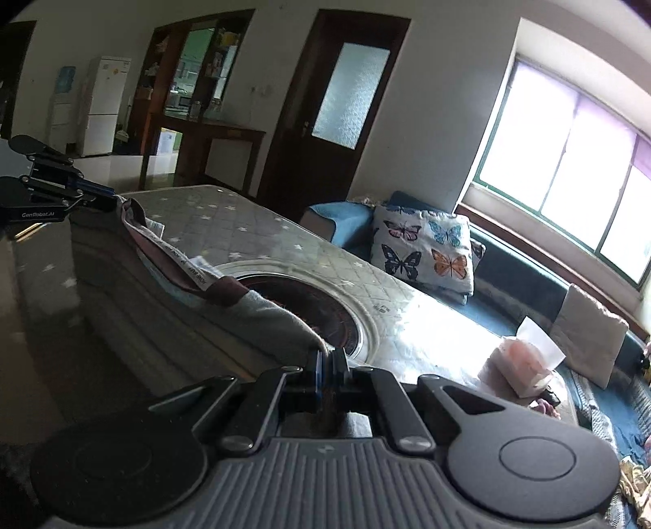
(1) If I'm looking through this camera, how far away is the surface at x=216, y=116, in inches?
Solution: 99.6 inches
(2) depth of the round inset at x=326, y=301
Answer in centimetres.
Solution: 55.0 centimetres
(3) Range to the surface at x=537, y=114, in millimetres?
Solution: 1895 millimetres
